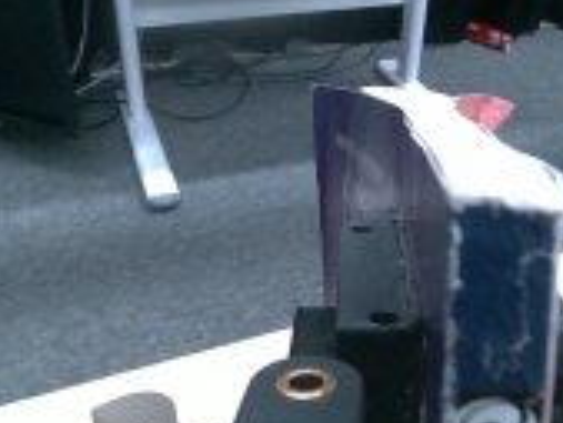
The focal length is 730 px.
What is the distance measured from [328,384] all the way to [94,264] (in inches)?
55.58

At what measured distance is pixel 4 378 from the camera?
3.997 feet

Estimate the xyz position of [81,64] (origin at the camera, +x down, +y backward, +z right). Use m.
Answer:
(-0.363, -1.865, -0.490)

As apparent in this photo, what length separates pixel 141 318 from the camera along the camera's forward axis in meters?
1.325

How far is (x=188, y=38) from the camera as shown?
2.136 m

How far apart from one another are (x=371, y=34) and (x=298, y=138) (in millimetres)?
634

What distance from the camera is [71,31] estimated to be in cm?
180.5

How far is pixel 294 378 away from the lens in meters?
0.077

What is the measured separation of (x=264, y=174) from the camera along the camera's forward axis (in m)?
1.688

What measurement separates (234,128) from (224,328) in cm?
68.0

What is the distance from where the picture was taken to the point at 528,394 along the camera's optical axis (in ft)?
0.201

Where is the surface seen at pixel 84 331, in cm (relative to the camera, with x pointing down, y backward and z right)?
(21.1, -130.1, -34.0)

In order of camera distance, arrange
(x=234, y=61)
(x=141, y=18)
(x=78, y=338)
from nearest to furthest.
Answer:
(x=78, y=338), (x=141, y=18), (x=234, y=61)

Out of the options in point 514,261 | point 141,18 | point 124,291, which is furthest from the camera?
point 141,18

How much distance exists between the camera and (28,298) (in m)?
1.366

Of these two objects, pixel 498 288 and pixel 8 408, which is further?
pixel 8 408

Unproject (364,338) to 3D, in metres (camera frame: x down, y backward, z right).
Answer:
(0.014, -0.081, 0.010)

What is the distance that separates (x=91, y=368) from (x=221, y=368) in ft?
2.848

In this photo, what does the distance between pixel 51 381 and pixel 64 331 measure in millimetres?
111

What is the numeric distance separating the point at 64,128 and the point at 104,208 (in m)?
0.202

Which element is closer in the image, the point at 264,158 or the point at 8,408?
the point at 8,408

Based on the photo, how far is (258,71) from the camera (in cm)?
209.1

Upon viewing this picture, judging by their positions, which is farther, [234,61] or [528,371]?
[234,61]
